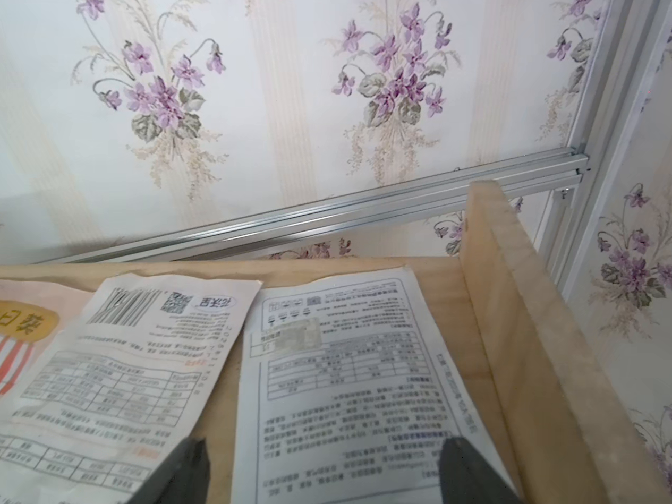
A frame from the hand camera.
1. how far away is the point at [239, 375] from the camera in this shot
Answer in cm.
17.8 centimetres.
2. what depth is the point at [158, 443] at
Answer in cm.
Around 15.4 centimetres.
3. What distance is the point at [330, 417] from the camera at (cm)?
Somewhere near 15.5 centimetres.
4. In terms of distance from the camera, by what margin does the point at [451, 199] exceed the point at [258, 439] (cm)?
Roughly 26.0 centimetres farther from the camera.
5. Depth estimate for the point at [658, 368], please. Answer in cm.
It's about 42.1 centimetres away.
